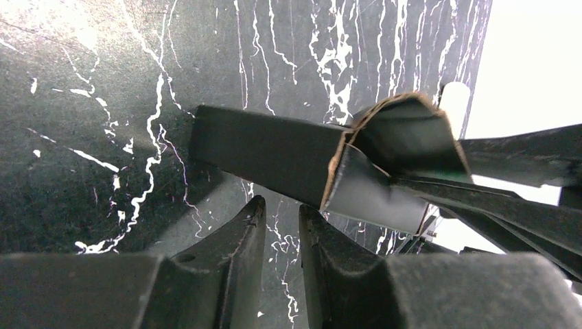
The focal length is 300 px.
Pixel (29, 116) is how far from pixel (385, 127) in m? About 0.116 metres
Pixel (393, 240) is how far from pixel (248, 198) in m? About 0.302 metres
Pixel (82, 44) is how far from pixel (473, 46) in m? About 0.581 metres
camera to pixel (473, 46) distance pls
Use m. About 0.499 metres
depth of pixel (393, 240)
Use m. About 0.413 metres
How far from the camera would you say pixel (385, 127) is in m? About 0.098 metres
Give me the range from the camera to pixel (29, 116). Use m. About 0.095 metres
